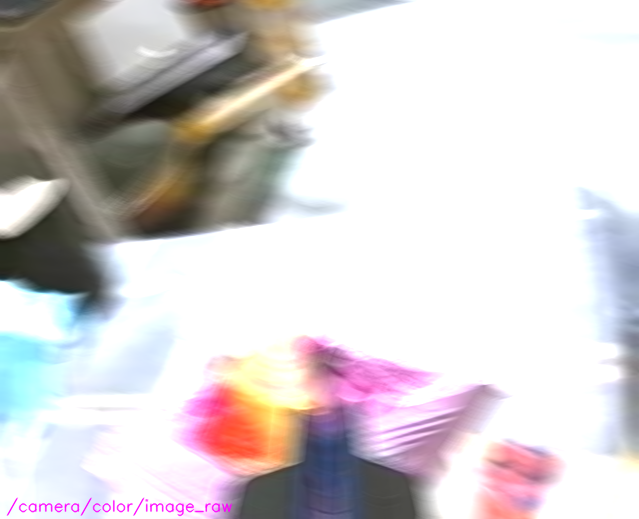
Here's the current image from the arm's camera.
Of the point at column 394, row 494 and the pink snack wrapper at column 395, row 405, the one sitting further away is the pink snack wrapper at column 395, row 405.
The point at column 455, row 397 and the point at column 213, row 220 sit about sixty-seven centimetres from each other.
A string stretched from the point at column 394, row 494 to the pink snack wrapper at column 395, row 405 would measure five centimetres.
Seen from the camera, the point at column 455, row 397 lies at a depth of fourteen centimetres.
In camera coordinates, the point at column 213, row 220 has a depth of seventy-eight centimetres.
